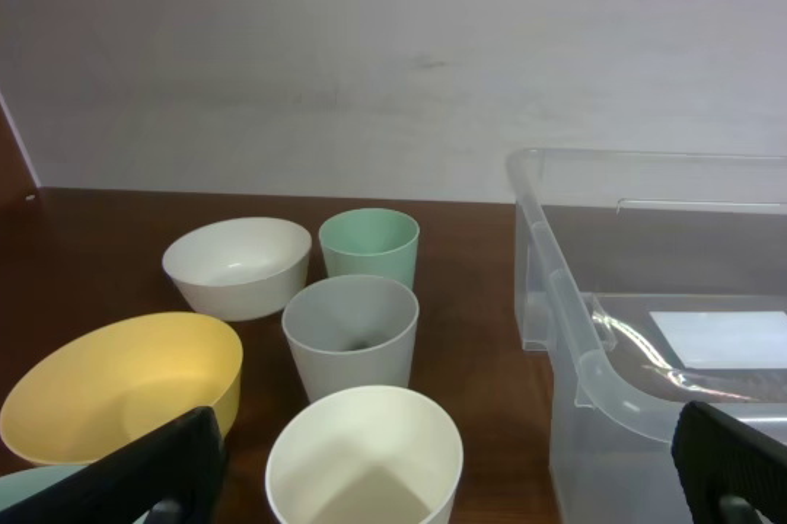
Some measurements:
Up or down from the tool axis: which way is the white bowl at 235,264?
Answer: Move the gripper down.
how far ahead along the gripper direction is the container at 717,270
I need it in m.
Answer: 0.312 metres forward.
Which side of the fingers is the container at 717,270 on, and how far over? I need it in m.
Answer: That's 0.239 metres to the right.
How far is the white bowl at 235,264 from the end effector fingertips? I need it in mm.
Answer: Estimated at 412 millimetres.
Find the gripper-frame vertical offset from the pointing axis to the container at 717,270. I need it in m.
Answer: For the arm to point straight at the container at 717,270, its up/down shift in the tool frame is 0.122 metres down.
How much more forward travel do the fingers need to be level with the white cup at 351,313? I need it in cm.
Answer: 19.4 centimetres or so.
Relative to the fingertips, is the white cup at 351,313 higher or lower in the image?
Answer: In the image, the white cup at 351,313 appears higher than the fingertips.
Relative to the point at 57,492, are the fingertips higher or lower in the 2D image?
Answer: In the 2D image, the fingertips appear higher than the point at 57,492.
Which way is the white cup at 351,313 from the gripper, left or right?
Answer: Easy: left.
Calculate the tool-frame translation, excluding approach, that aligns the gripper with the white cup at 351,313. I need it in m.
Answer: Go 0.068 metres to the left and 0.095 metres down.
